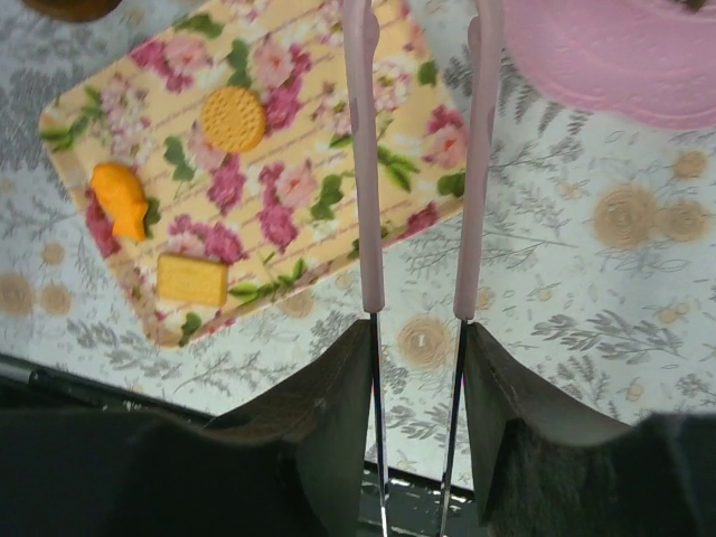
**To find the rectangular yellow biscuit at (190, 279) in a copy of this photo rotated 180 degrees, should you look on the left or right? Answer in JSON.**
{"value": "right"}

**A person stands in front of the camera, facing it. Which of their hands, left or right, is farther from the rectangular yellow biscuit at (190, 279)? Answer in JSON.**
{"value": "left"}

